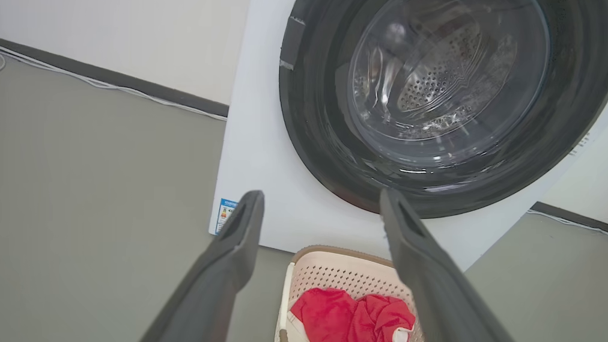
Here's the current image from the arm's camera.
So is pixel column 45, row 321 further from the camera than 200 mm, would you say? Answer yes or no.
Yes.

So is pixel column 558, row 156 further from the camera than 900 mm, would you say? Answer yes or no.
No.

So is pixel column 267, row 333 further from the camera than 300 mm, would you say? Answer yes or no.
Yes.

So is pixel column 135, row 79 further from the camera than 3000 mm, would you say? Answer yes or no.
No.

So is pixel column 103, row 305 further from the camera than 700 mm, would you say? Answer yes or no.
No.

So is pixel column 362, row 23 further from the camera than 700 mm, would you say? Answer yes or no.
No.

